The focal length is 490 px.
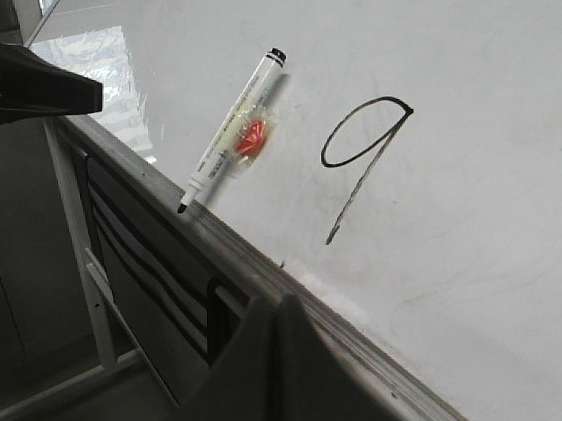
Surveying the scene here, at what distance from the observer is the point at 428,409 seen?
0.220m

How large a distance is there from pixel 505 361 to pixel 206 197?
0.235 metres

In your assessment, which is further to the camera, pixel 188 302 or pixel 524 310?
pixel 188 302

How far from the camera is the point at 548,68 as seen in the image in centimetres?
25.0

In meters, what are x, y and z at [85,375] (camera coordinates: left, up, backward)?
(0.516, -0.435, -1.305)

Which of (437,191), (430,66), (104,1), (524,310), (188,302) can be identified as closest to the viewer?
(524,310)

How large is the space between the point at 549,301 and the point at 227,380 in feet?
0.589

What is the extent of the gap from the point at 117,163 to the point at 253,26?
0.600ft

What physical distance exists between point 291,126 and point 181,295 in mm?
215

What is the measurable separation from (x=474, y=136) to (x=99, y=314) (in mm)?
1137

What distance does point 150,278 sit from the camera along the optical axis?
569 mm

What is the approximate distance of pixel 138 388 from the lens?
1330 mm

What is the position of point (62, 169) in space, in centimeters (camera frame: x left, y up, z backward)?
(42.6, 8.0, -95.3)

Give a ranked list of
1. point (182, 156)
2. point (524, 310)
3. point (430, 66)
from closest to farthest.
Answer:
point (524, 310), point (430, 66), point (182, 156)

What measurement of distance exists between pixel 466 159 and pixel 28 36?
33.76 inches

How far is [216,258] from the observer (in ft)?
1.123

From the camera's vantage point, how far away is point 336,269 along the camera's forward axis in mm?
278

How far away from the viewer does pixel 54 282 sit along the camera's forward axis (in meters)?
1.186

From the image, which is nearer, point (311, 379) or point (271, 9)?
point (311, 379)

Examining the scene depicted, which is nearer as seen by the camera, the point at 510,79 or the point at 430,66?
the point at 510,79

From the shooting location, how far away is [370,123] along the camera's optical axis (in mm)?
303

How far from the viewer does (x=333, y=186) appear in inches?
11.89

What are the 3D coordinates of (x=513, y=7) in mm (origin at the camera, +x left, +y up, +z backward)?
(-130, 114, -275)
